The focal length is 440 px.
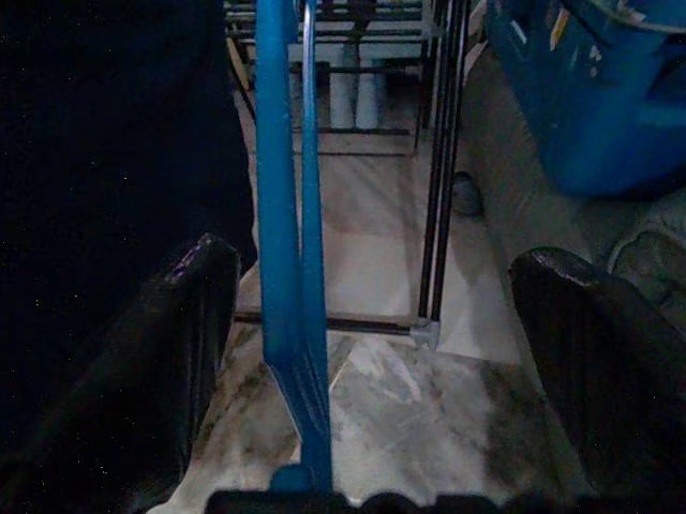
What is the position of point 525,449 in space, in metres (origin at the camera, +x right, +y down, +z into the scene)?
(0.296, 0.321, 0.698)

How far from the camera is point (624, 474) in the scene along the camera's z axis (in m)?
0.07

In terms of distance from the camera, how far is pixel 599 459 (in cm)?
7.1

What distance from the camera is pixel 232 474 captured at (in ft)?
2.29

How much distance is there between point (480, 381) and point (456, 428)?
10.1cm

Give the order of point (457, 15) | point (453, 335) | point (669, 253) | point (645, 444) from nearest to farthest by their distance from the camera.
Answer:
1. point (645, 444)
2. point (669, 253)
3. point (457, 15)
4. point (453, 335)

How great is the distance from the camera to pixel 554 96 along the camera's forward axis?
1.617 ft

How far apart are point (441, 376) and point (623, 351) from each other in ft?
2.53

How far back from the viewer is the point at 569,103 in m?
0.45

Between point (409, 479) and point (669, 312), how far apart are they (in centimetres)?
46.4

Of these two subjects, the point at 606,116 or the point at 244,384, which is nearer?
the point at 606,116

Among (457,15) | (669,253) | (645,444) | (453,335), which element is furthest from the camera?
(453,335)

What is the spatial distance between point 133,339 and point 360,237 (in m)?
0.99

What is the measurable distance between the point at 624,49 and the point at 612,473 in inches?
15.72

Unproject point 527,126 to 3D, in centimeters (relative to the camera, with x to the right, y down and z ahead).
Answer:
(25.4, -17.3, 59.4)

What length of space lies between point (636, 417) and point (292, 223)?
64 millimetres

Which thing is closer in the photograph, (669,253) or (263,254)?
(263,254)

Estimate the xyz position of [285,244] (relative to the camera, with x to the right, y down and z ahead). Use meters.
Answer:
(-0.011, -0.001, 0.081)

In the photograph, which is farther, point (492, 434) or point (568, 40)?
point (492, 434)

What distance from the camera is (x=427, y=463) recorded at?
2.282 ft

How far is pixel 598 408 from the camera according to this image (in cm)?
7.0

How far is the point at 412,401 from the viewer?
76.6 centimetres

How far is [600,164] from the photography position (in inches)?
16.69
